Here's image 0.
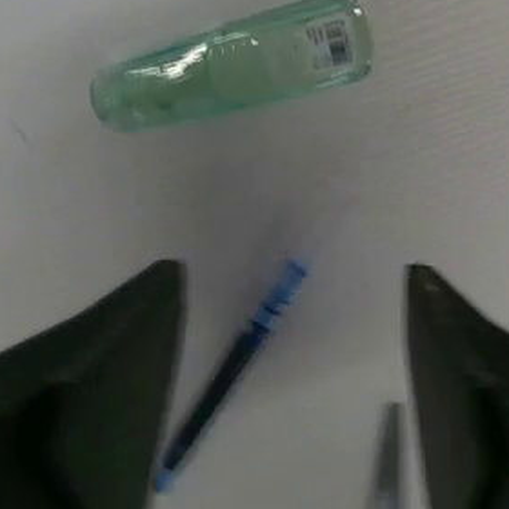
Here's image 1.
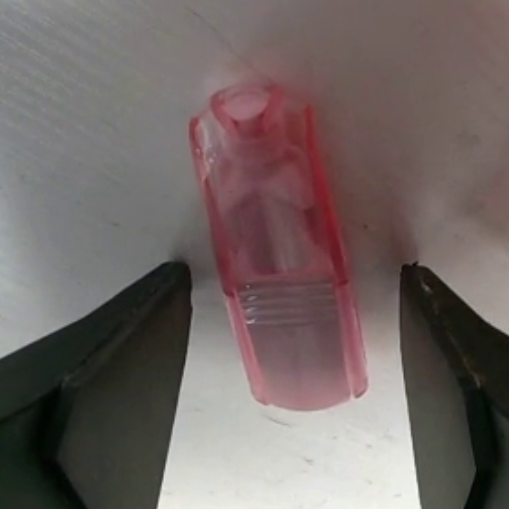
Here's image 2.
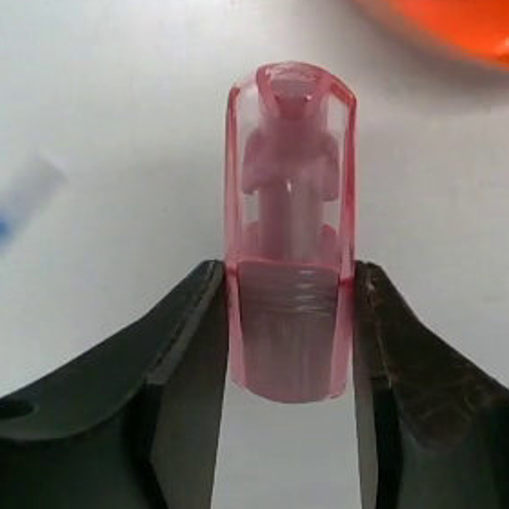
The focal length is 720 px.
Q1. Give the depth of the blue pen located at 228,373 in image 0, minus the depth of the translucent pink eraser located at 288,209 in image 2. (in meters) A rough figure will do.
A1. 0.12 meters

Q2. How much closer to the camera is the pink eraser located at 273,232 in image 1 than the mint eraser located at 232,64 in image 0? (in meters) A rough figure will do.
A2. 0.09 meters

